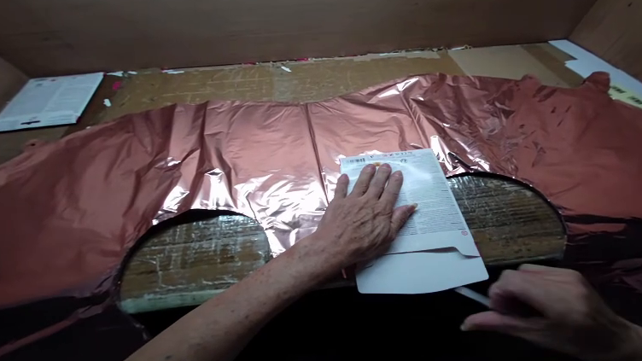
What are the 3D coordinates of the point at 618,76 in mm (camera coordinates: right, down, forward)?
(566, -263, 428)

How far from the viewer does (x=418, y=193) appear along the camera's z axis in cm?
33.0

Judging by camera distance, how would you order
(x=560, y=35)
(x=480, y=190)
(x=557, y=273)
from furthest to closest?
(x=560, y=35)
(x=480, y=190)
(x=557, y=273)

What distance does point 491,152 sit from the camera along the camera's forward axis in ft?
1.169

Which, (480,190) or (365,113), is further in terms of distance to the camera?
(365,113)

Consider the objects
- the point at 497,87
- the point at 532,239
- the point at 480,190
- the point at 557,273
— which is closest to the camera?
the point at 557,273

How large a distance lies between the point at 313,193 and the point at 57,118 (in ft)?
1.623

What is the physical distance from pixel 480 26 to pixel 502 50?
0.283 feet

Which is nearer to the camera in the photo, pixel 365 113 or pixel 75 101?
pixel 365 113

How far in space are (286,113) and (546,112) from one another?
43.4cm

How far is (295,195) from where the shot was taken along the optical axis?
359 mm

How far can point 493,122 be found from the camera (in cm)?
39.5

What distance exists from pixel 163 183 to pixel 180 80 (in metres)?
0.333

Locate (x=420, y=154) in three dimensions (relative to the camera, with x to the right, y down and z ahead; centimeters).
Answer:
(14.2, -4.8, 36.4)

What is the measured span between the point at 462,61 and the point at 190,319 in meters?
0.687

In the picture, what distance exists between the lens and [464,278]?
26.3 cm

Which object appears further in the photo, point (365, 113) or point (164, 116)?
point (164, 116)

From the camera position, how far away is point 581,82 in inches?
17.03

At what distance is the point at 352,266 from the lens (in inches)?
11.39

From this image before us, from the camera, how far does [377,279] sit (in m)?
0.277

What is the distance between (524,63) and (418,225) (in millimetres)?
534

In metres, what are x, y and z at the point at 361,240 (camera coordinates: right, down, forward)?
(0.042, 0.079, 0.268)

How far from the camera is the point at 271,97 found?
510mm
